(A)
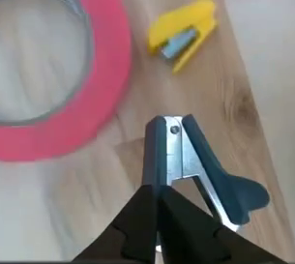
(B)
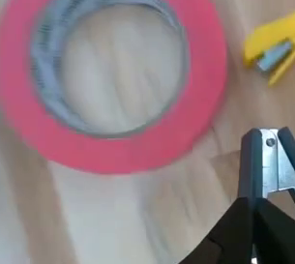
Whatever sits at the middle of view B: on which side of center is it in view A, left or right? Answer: left
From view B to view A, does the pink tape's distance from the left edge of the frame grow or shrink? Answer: shrink
